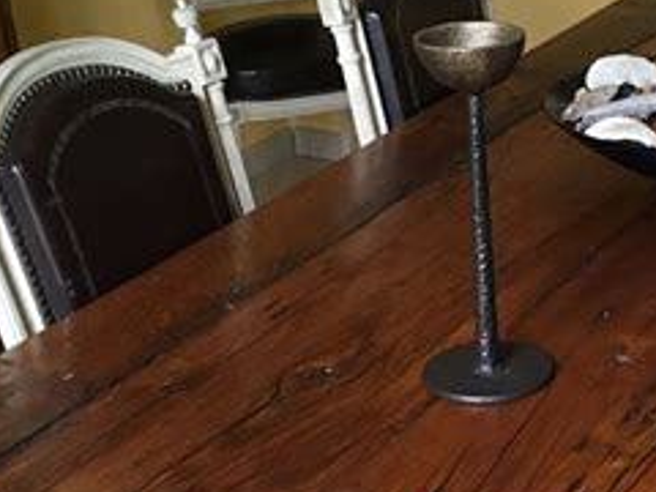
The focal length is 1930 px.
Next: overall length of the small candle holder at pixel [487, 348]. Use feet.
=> 1.3
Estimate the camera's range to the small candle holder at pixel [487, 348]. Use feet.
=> 6.8
